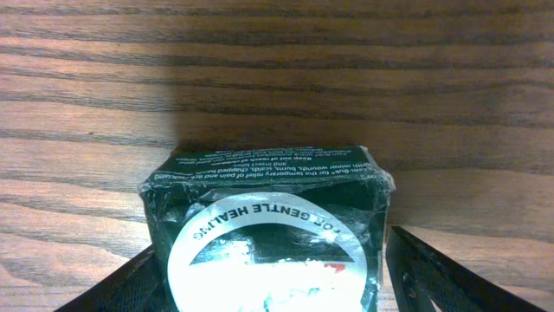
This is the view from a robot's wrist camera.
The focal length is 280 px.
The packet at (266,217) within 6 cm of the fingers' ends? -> Yes.
